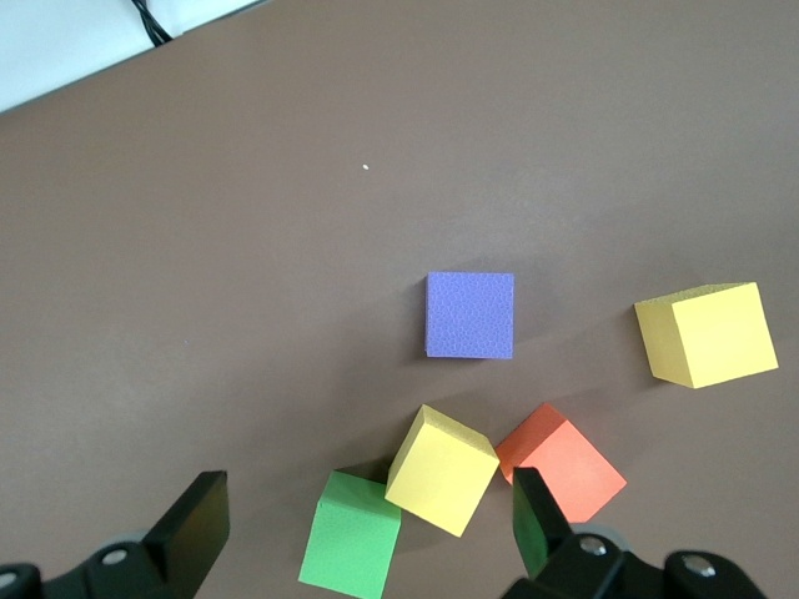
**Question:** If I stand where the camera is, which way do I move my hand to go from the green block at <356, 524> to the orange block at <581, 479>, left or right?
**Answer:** right

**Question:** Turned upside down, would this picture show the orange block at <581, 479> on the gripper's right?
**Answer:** no

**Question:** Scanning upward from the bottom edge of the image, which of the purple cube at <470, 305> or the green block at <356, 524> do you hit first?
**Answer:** the green block

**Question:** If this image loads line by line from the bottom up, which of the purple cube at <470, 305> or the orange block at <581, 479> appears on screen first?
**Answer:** the orange block

